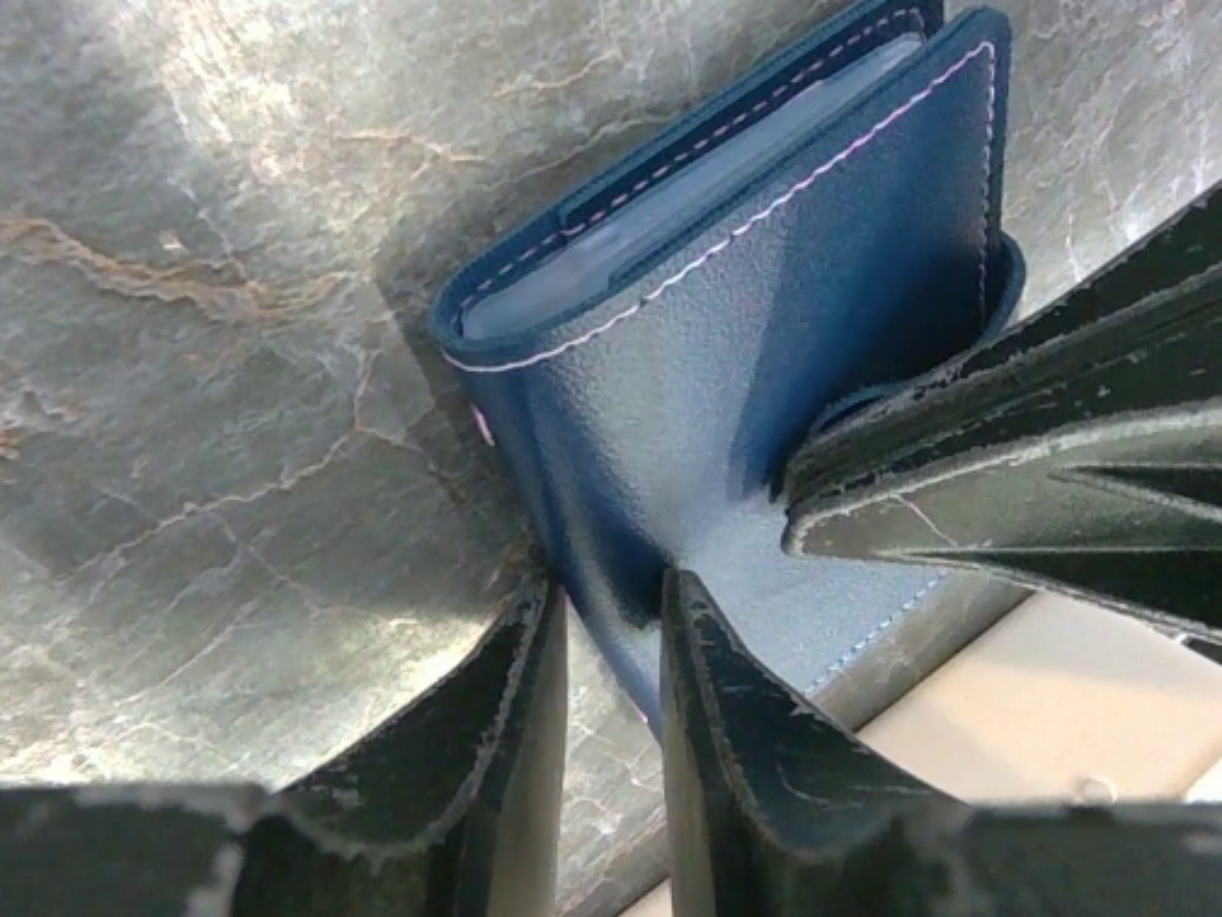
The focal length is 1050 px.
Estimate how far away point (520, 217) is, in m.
0.114
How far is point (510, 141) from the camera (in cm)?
10.8
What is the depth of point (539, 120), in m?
0.109
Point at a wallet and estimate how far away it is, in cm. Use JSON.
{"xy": [774, 268], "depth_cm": 12.6}
